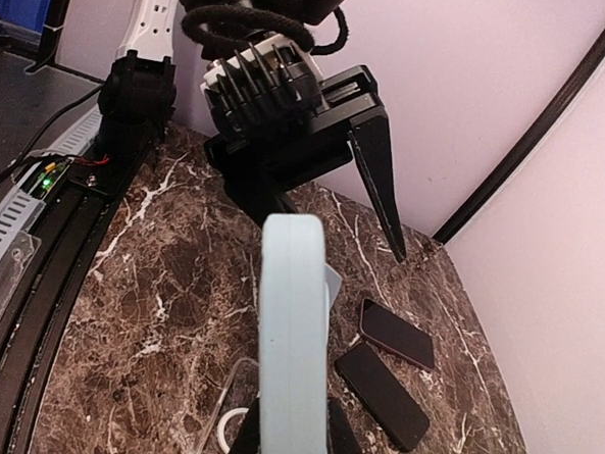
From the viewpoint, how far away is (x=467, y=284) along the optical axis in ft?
2.540

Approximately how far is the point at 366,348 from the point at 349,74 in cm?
35.3

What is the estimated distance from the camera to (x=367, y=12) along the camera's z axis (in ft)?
1.754

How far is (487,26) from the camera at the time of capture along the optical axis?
0.550 m

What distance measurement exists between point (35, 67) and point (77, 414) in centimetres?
60.7

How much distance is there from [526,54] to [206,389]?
32.80 inches

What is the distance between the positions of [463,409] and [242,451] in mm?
511

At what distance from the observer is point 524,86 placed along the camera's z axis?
0.640m

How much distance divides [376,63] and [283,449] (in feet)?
2.174

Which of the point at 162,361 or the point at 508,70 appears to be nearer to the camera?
the point at 162,361

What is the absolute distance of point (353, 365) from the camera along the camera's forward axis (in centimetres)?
39.5

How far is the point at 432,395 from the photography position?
0.433 meters

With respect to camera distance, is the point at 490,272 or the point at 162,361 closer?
the point at 162,361

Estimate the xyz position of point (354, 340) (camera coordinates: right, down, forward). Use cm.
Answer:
(6.9, 14.8, 43.8)

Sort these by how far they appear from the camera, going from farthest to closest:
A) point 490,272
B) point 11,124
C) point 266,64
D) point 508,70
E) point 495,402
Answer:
point 490,272 > point 508,70 > point 495,402 > point 11,124 > point 266,64

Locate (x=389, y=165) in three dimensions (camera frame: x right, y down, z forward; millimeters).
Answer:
(43, -31, 169)

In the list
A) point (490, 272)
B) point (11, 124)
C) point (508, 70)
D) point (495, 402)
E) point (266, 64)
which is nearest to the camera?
point (266, 64)

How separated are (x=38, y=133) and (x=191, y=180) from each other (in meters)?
0.240

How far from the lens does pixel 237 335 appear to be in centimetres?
35.1

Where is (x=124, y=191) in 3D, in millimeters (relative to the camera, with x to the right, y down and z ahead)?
(-226, -47, 406)

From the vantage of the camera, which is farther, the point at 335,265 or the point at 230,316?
the point at 335,265

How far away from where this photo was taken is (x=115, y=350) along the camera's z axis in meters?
0.266

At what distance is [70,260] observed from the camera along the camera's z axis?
29.8cm
